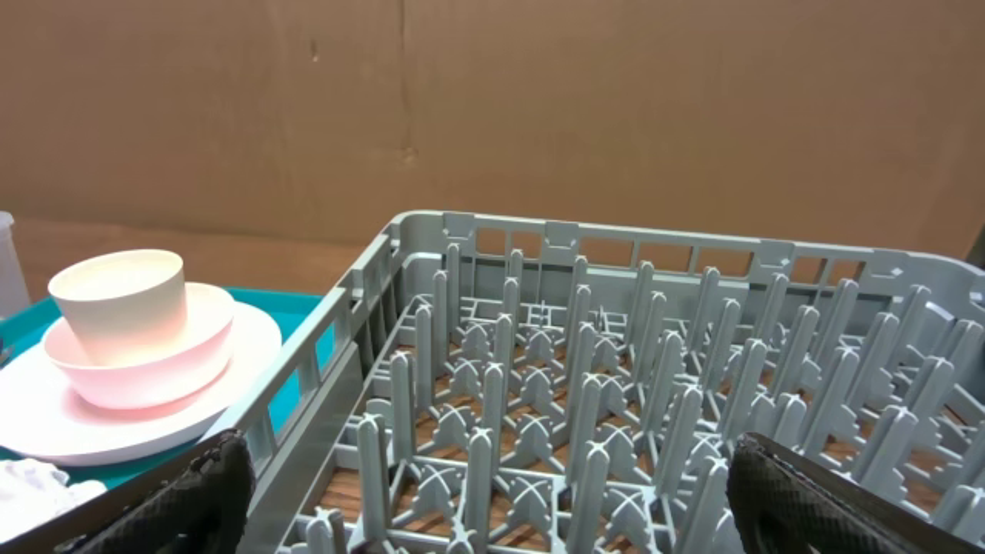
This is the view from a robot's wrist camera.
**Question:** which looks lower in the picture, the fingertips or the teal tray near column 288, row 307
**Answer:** the fingertips

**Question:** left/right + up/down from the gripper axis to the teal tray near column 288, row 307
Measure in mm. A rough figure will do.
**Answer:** left 195, down 157

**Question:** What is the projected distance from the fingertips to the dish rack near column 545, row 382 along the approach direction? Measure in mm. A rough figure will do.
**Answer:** 224

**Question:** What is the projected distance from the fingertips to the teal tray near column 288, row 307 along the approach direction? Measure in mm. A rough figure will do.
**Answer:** 352

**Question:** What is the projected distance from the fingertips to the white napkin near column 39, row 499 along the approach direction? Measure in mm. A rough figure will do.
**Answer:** 120

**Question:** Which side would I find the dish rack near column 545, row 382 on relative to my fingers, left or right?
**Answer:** right

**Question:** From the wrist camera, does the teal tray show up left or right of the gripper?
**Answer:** left

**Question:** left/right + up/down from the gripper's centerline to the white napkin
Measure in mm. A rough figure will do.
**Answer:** left 243, down 151

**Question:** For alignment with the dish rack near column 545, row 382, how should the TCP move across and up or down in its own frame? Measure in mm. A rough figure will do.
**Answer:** right 40, down 149

